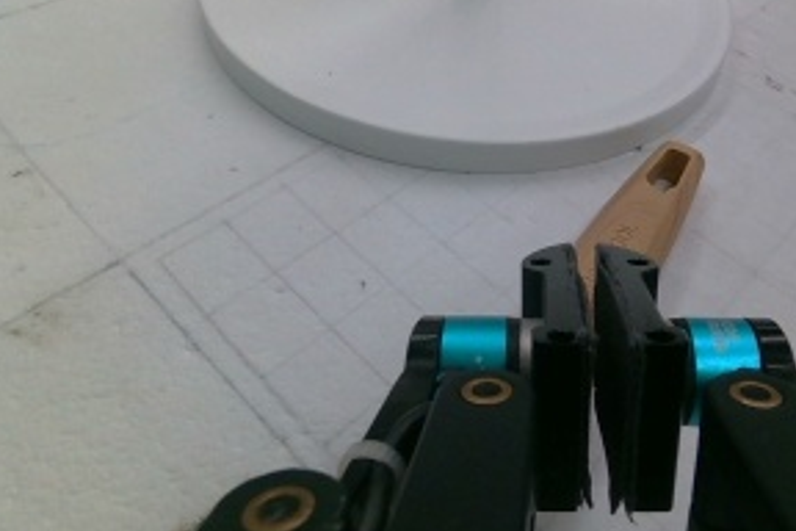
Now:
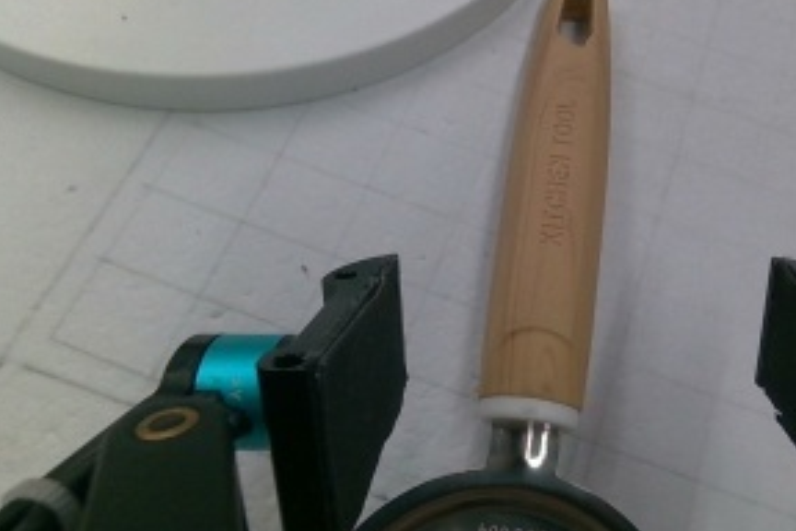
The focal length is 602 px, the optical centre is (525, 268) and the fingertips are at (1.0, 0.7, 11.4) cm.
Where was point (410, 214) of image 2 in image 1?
[466, 275]
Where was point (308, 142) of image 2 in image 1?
[414, 196]
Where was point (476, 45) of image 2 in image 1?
[579, 173]
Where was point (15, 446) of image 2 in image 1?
[88, 324]
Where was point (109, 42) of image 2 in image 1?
[310, 84]
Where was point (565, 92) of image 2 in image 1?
[631, 219]
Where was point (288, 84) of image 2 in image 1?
[419, 150]
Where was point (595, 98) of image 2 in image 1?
[657, 231]
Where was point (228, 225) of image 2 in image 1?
[323, 231]
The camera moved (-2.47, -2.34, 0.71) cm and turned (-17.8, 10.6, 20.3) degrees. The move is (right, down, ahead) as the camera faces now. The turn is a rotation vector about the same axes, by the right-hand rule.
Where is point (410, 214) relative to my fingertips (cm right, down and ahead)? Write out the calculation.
Same point in image 1: (466, 275)
Lens distortion: small
Corrected for the turn = (466, 275) rotated by (17.8, -10.6, -20.3) degrees = (319, 126)
Parallax in x = 319 - 410 = -91 px
Pixels from centre = 319 - 525 = -206 px
Depth = (focal length * move right - pixels from centre * move ahead) / parallax = (602 * (-2.47) - (-206) * 0.71) / (-91) = (-1486.94 - (-146.26)) / (-91) = -1340.68 / (-91) = 14.7 cm
Right of the camera = (x - centre x) * depth / focal length = (410 - 525) * 14.7 / 602 = -2.8 cm
Down from the camera = (y - centre y) * depth / focal length = (214 - 268) * 14.7 / 602 = -1.3 cm
Offset = (right, down, depth) - fingertips = (-2.8, -1.3, 14.7) - (1.0, 0.7, 11.4) = (-3.8, -2.0, 3.3) cm
Would closing now pinch that exact spot? no
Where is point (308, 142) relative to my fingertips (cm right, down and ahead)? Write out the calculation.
Same point in image 1: (414, 196)
Lens distortion: small
Corrected for the turn = (414, 196) rotated by (17.8, -10.6, -20.3) degrees = (223, 58)
Parallax in x = 223 - 308 = -85 px
Pixels from centre = 223 - 525 = -302 px
Depth = (focal length * move right - pixels from centre * move ahead) / parallax = (602 * (-2.47) - (-302) * 0.71) / (-85) = (-1486.94 - (-214.42)) / (-85) = -1272.52 / (-85) = 15.0 cm
Right of the camera = (x - centre x) * depth / focal length = (308 - 525) * 15.0 / 602 = -5.4 cm
Down from the camera = (y - centre y) * depth / focal length = (142 - 268) * 15.0 / 602 = -3.1 cm
Offset = (right, down, depth) - fingertips = (-5.4, -3.1, 15.0) - (1.0, 0.7, 11.4) = (-6.4, -3.8, 3.6) cm
Would closing now pinch that exact spot? no
